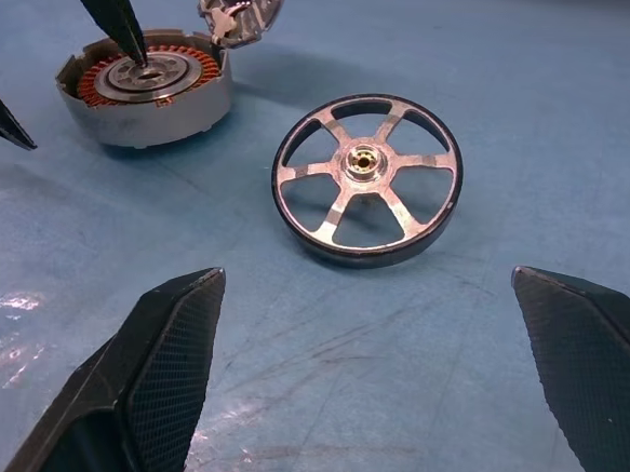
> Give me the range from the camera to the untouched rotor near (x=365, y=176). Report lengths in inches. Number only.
7.3
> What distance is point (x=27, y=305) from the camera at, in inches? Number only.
7.2
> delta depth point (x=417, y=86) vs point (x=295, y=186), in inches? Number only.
2.5
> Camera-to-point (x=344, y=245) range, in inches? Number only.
7.7
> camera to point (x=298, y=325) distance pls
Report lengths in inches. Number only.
6.7
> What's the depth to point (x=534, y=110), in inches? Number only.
10.4
